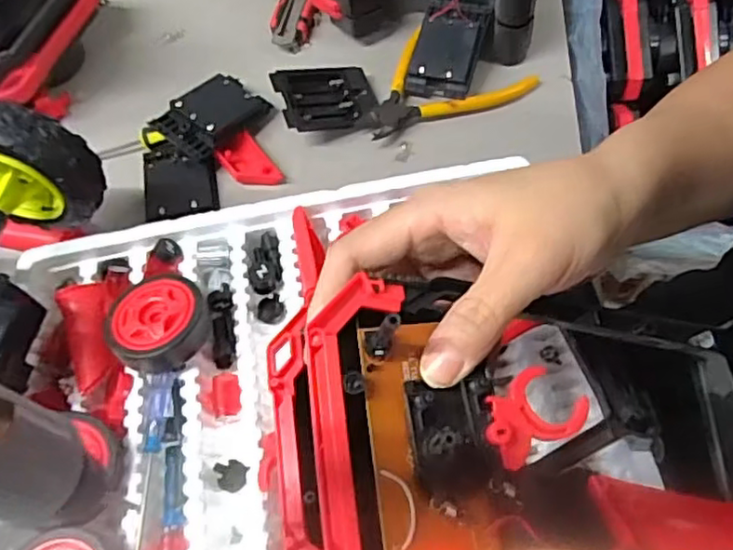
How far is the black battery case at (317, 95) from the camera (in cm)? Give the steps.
Endpoints: (284, 103), (378, 99)
True span ≈ 7.5 cm
Span in the image = √((378 − 284)² + (103 − 99)²) = 94 px
Focal length ≈ 630 px
Depth = focal length × true span ÷ span in the image = 630 × 7.5 ÷ 94 = 50.3 cm
